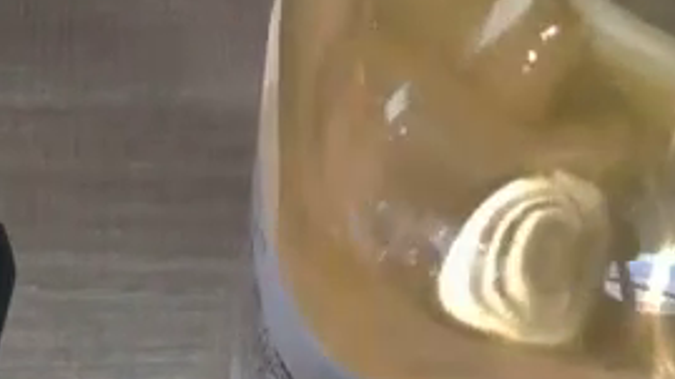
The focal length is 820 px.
3D distance between the spot at pixel x=41, y=227 and the spot at pixel x=242, y=109 (centimeters) ... 6.6
true distance the spot at pixel x=31, y=297 to the spot at pixel x=58, y=299 (centimeters) ... 0.7
the spot at pixel x=69, y=249 depth (from camera) (centimeters) ... 20.6
